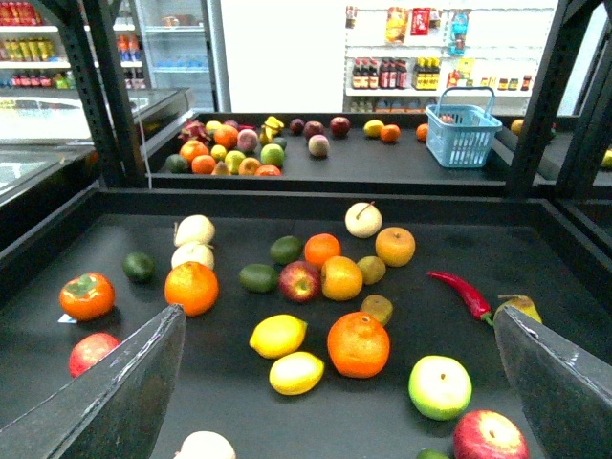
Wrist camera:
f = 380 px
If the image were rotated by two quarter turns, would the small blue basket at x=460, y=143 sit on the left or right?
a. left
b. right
a
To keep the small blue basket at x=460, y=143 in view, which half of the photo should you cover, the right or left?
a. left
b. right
a
